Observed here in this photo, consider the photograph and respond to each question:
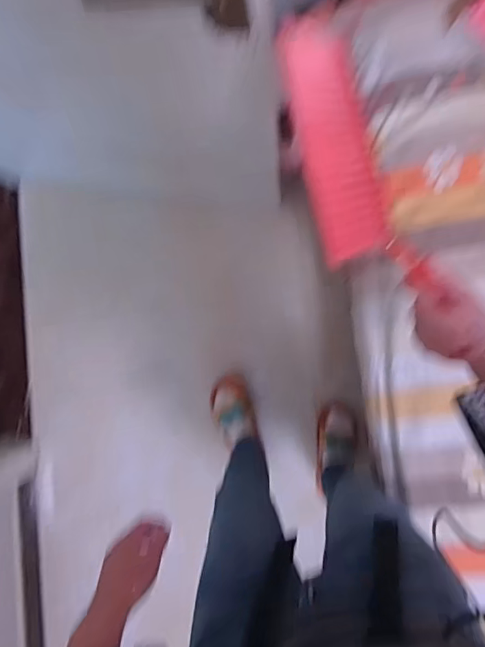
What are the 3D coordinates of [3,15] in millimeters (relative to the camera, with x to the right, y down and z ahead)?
(-620, -804, 1200)

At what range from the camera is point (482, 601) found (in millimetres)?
829

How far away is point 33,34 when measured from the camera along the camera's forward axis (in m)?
1.242

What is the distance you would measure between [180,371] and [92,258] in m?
0.449

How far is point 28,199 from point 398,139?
1.171 meters

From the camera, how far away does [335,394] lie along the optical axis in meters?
1.330

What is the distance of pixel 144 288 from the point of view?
1.493m

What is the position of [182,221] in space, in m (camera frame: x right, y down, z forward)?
(-0.179, -0.313, 1.404)

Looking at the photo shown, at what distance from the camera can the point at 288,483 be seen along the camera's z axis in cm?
136.1

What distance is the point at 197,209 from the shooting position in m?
1.380

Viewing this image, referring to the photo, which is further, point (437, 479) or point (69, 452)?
point (69, 452)

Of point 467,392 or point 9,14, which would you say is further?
point 9,14

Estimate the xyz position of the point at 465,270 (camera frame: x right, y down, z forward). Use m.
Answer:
(0.415, -0.098, 0.817)

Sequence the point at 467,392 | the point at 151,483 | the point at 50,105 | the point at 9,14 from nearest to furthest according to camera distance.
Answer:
the point at 467,392 → the point at 9,14 → the point at 50,105 → the point at 151,483

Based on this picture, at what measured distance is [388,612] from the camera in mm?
462

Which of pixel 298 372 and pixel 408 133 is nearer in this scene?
pixel 408 133

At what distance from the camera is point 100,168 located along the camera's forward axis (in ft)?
4.543

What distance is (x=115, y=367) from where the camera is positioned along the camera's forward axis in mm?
1536

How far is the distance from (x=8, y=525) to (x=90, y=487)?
0.224 meters

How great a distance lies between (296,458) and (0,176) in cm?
124.0

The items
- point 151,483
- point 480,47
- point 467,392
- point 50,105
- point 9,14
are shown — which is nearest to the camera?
point 467,392

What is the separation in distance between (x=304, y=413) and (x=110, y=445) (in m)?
0.619

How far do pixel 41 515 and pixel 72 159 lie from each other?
106.5 cm
